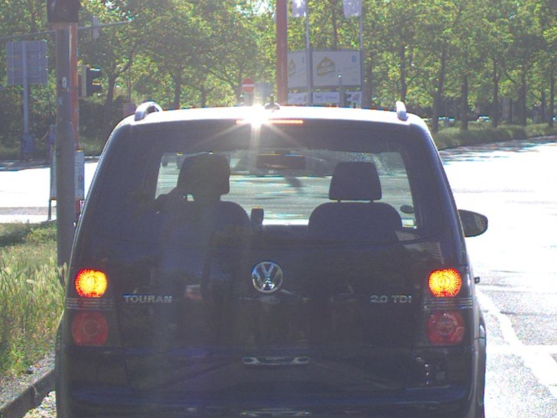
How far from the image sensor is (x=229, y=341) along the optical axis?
801cm

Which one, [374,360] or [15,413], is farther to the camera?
[15,413]

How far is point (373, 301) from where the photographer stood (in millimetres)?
7918

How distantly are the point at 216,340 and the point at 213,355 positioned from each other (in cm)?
32

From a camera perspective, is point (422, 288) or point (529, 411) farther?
point (529, 411)

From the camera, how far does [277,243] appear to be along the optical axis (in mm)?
9934

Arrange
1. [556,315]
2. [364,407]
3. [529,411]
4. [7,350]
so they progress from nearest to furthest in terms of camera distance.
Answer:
1. [364,407]
2. [529,411]
3. [7,350]
4. [556,315]

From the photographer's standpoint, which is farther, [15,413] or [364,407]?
[15,413]

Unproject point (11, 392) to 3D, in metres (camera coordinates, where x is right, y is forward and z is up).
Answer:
(-1.42, 11.42, -0.97)

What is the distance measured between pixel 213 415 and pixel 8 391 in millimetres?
3553

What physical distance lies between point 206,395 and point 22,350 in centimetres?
538

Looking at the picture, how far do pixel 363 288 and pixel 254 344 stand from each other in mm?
464

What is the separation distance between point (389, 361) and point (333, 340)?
23cm

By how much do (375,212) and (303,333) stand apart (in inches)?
20.6

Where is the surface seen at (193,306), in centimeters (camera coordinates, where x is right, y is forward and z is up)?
(-32, 803, -36)

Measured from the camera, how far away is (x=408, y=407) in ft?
26.1

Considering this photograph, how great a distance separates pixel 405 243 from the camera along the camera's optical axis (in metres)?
8.04

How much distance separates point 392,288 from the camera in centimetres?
799

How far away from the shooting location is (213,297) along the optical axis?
316 inches

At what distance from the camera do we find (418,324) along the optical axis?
7942mm

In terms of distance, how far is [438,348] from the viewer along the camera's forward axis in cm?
805

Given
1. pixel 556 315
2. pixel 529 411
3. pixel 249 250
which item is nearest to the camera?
pixel 249 250

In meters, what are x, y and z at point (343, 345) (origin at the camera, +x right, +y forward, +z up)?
(0.24, 8.06, -0.51)
